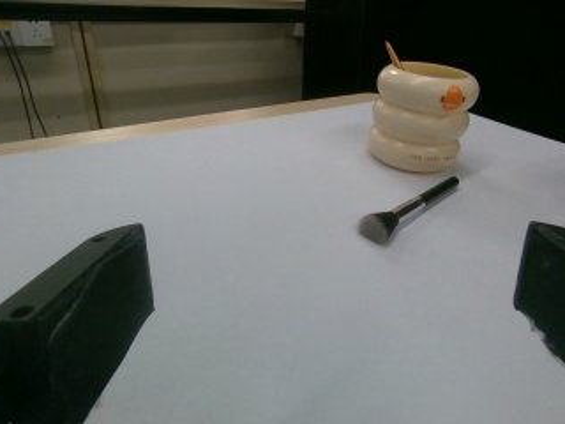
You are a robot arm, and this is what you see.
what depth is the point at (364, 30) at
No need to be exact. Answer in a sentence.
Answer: From the lens, the point at (364, 30) is about 1456 mm away.
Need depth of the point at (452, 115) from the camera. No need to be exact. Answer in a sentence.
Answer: The estimated depth of the point at (452, 115) from the camera is 369 mm.
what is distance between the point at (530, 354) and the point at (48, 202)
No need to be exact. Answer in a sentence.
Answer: The distance separating the point at (530, 354) and the point at (48, 202) is roughly 354 mm.
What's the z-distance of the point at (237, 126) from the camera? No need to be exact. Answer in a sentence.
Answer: The camera sees the point at (237, 126) at a depth of 492 mm.
